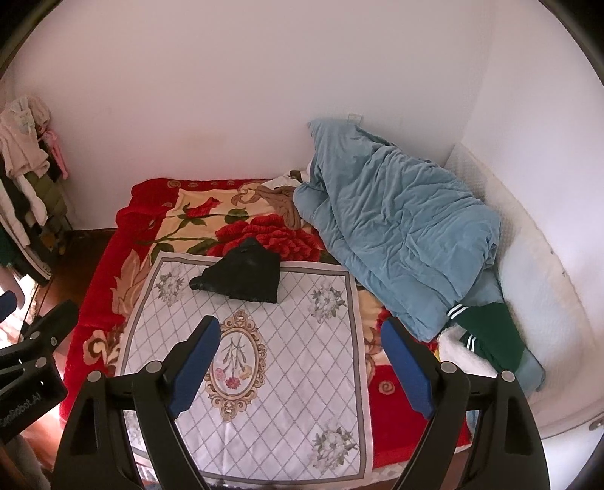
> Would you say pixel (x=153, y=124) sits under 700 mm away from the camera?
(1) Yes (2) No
(2)
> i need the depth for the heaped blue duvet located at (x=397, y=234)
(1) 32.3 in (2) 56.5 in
(1)
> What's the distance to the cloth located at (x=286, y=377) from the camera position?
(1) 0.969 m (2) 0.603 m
(2)
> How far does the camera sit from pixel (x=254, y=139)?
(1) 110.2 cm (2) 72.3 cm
(1)
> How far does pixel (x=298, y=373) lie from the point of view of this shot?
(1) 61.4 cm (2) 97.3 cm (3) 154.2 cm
(1)
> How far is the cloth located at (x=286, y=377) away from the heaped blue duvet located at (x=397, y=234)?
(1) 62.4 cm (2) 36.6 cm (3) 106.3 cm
(1)
